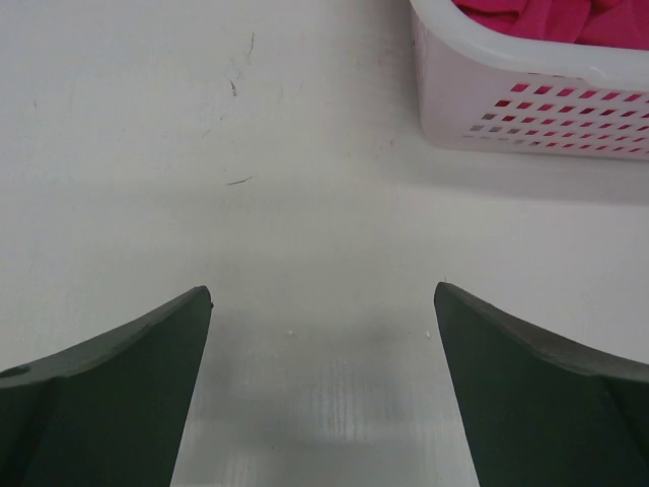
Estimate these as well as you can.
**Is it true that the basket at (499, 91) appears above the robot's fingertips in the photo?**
yep

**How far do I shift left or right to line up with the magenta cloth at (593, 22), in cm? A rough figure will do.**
right: 14 cm

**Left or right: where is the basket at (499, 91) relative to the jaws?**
right

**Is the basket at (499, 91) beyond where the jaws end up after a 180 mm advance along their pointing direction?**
nope

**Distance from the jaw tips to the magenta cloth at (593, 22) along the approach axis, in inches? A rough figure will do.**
6 in

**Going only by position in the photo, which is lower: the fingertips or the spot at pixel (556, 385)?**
the spot at pixel (556, 385)

